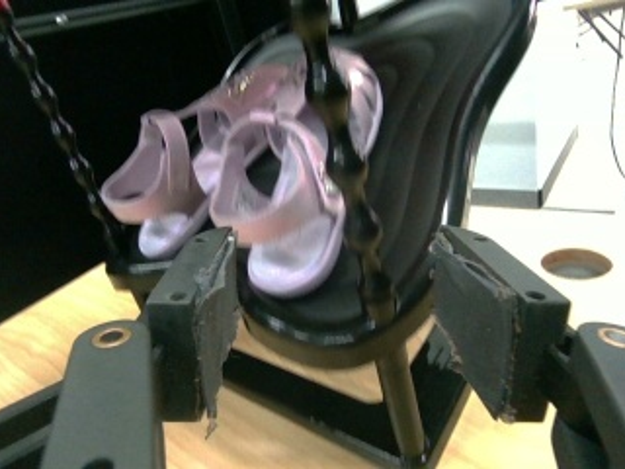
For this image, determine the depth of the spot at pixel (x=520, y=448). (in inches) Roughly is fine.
9 in
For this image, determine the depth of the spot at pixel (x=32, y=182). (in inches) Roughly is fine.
39 in
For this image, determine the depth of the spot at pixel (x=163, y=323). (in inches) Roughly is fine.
3 in
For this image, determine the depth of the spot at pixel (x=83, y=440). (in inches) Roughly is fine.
2 in
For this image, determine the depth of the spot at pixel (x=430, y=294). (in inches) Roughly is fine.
7 in
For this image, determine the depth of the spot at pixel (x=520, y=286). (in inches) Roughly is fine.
3 in
